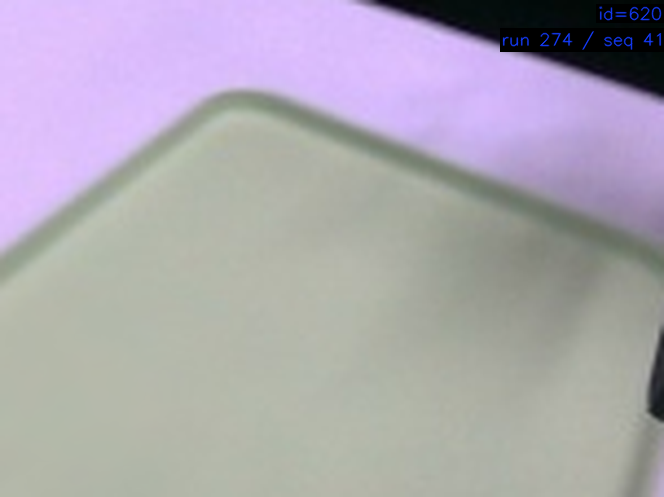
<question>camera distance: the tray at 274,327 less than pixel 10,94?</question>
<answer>yes</answer>
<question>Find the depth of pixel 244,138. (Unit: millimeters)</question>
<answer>538</answer>
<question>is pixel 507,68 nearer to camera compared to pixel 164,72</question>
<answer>no</answer>
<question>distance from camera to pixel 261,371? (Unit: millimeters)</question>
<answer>403</answer>
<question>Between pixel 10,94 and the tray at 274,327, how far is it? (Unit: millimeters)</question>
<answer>223</answer>
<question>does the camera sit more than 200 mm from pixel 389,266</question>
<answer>yes</answer>
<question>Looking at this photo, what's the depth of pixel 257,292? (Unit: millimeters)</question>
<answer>440</answer>
